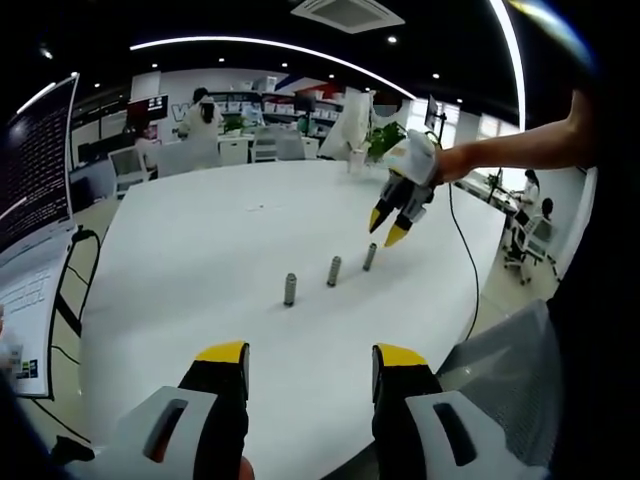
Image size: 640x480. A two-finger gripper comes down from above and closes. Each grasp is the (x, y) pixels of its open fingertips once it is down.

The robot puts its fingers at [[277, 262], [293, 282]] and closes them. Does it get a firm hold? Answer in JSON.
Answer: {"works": false, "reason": "misses"}

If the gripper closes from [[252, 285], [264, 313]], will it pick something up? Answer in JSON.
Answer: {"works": false, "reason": "misses"}

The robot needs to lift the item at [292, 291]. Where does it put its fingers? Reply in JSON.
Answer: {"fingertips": [[278, 291], [302, 291]]}

